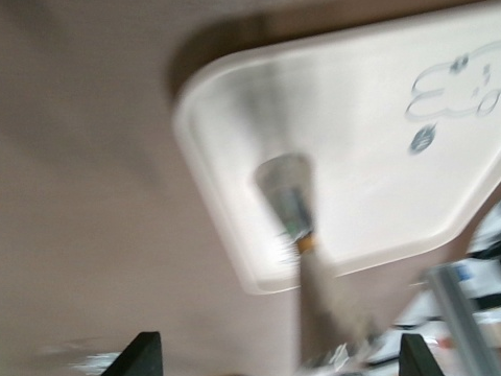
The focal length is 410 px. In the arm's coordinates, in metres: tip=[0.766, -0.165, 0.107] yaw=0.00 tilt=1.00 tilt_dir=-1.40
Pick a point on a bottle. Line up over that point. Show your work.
Bottle: at (287, 194)
Where the gripper would land: (229, 148)
Gap right in the picture ≈ 0.025 m
Gap up in the picture ≈ -0.032 m
Picture right, in the arm's axes = (cos(yaw), sin(yaw)) = (cos(0.00), sin(0.00)) = (1.000, 0.000)
Picture up, in the arm's axes = (-sin(yaw), cos(yaw)) = (0.000, 1.000)
Move = gap right * picture right + gap up * picture up = 0.025 * (1.000, 0.000) + (-0.032) * (0.000, 1.000) = (0.025, -0.032) m
New position = tip + move = (0.766, -0.165) + (0.025, -0.032) = (0.791, -0.197) m
Length of the move = sqrt(0.025^2 + (-0.032)^2) = 0.041 m
Lined up before moving (within 0.02 m)? 0.041 >= 0.02, so no
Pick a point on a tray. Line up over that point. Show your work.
Tray: at (386, 94)
Where the gripper would land: (229, 148)
Gap right in the picture ≈ 0.086 m
Gap up in the picture ≈ 0.015 m
Picture right, in the arm's axes = (cos(yaw), sin(yaw)) = (cos(0.00), sin(0.00)) = (1.000, 0.000)
Picture up, in the arm's axes = (-sin(yaw), cos(yaw)) = (0.000, 1.000)
Move = gap right * picture right + gap up * picture up = 0.086 * (1.000, 0.000) + 0.015 * (0.000, 1.000) = (0.086, 0.015) m
New position = tip + move = (0.766, -0.165) + (0.086, 0.015) = (0.852, -0.150) m
Length of the move = sqrt(0.086^2 + 0.015^2) = 0.087 m
Lined up before moving (within 0.02 m)? 0.087 >= 0.02, so no
